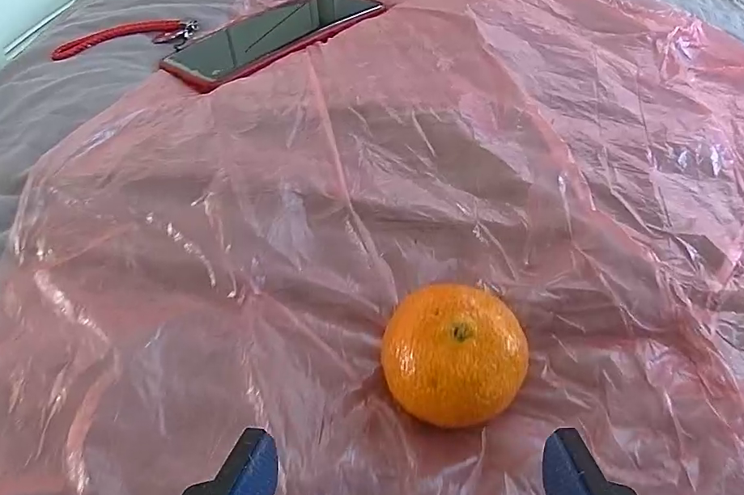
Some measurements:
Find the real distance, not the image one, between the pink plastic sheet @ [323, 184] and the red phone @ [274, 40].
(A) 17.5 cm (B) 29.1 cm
A
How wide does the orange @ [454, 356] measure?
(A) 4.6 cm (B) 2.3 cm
A
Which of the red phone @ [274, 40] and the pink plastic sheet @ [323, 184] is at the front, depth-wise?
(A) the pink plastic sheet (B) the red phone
A
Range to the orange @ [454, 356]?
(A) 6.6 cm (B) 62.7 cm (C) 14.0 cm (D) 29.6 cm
C
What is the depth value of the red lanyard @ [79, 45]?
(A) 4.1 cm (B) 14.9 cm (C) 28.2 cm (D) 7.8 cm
C
